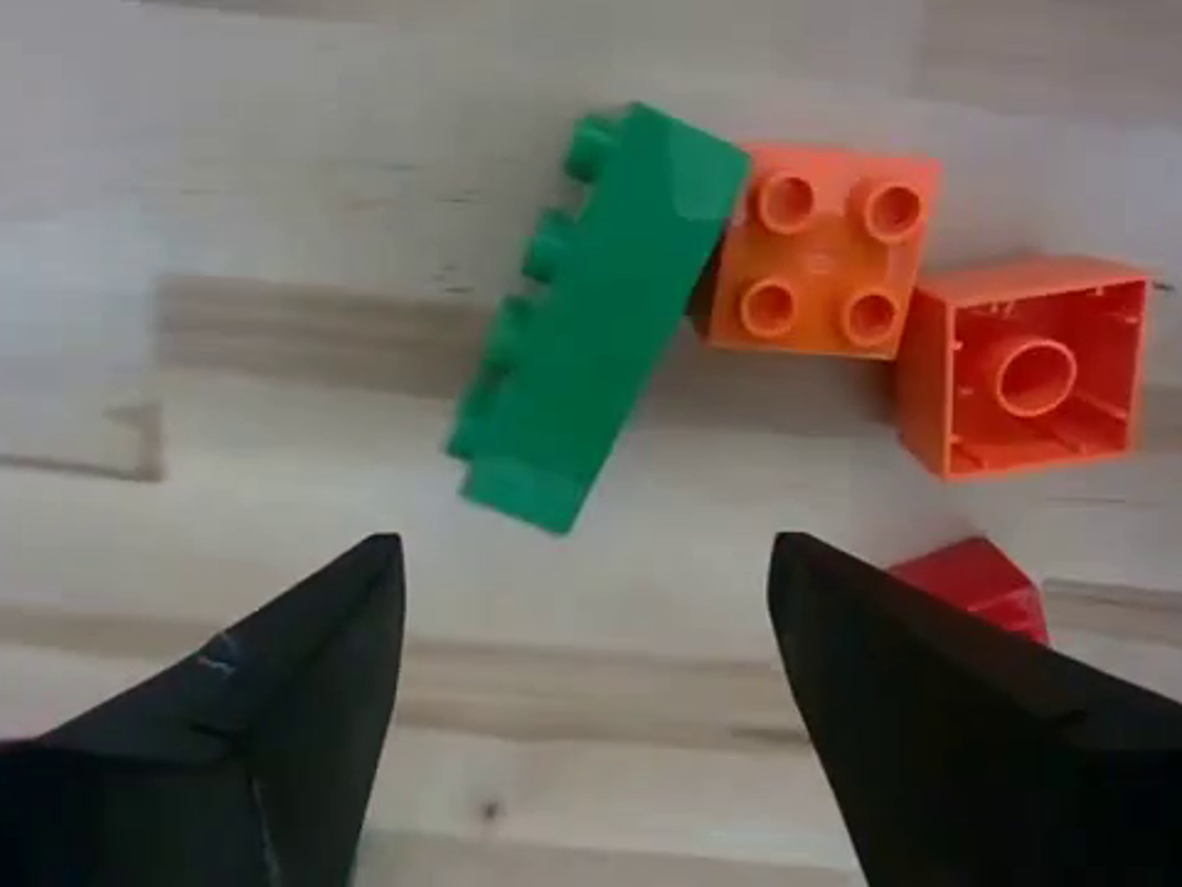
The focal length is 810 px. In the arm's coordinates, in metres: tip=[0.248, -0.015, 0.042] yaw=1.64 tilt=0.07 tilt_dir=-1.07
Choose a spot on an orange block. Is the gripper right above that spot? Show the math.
Orange block: pixel (806, 287)
Going straight down, the gripper lands at: (605, 501)
Error right in the image ≈ 0.030 m
Error up in the image ≈ 0.033 m
Image right, in the arm's axes = (cos(yaw), sin(yaw)) = (cos(1.64), sin(1.64)) = (-0.069, 0.998)
Image up, in the arm's axes = (-sin(yaw), cos(yaw)) = (-0.998, -0.069)
Move = error right · image right + error up · image up = 0.030 · (-0.069, 0.998) + 0.033 · (-0.998, -0.069) = (-0.035, 0.028) m
New position = tip + move = (0.248, -0.015) + (-0.035, 0.028) = (0.213, 0.013) m
Length of the move = √((-0.035)² + 0.028²) = 0.045 m
Lined up (within 0.02 m)? 0.045 ≥ 0.02, so no
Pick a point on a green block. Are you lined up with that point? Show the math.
Green block: pixel (614, 259)
Going straight down, the gripper lands at: (605, 501)
Error right in the image ≈ 0.000 m
Error up in the image ≈ 0.038 m
Image right, in the arm's axes = (cos(yaw), sin(yaw)) = (cos(1.64), sin(1.64)) = (-0.069, 0.998)
Image up, in the arm's axes = (-sin(yaw), cos(yaw)) = (-0.998, -0.069)
Move = error right · image right + error up · image up = 0.000 · (-0.069, 0.998) + 0.038 · (-0.998, -0.069) = (-0.038, -0.003) m
New position = tip + move = (0.248, -0.015) + (-0.038, -0.003) = (0.210, -0.018) m
Length of the move = √((-0.038)² + (-0.003)²) = 0.038 m
Lined up (within 0.02 m)? 0.038 ≥ 0.02, so no
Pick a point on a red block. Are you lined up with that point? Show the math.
Red block: pixel (964, 575)
Going straight down, the gripper lands at: (605, 501)
Error right in the image ≈ 0.071 m
Error up in the image ≈ -0.025 m
Image right, in the arm's axes = (cos(yaw), sin(yaw)) = (cos(1.64), sin(1.64)) = (-0.069, 0.998)
Image up, in the arm's axes = (-sin(yaw), cos(yaw)) = (-0.998, -0.069)
Move = error right · image right + error up · image up = 0.071 · (-0.069, 0.998) + (-0.025) · (-0.998, -0.069) = (0.020, 0.073) m
New position = tip + move = (0.248, -0.015) + (0.020, 0.073) = (0.268, 0.058) m
Length of the move = √(0.020² + 0.073²) = 0.076 m
Lined up (within 0.02 m)? 0.076 ≥ 0.02, so no
